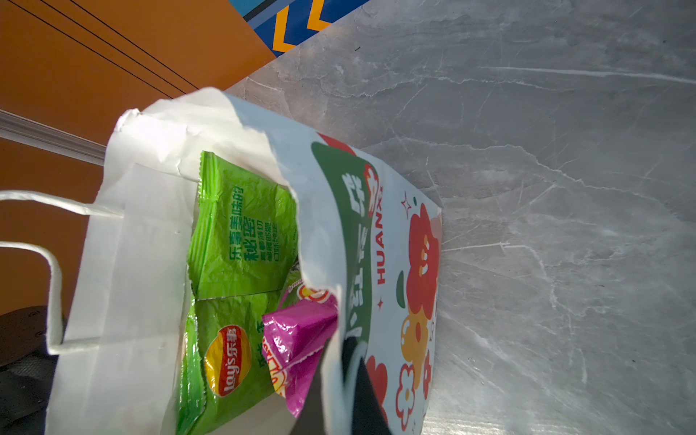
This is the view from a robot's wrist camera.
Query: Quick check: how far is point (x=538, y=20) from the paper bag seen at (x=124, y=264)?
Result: 0.460 m.
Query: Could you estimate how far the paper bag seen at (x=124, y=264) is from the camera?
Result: 0.137 m.
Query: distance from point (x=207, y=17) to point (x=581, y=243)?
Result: 0.613 m.
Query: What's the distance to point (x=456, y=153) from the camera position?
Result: 0.306 m.
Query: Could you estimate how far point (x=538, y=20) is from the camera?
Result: 0.292 m.
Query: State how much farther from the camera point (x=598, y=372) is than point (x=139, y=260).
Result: 0.075 m.
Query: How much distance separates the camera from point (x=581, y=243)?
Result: 0.238 m.
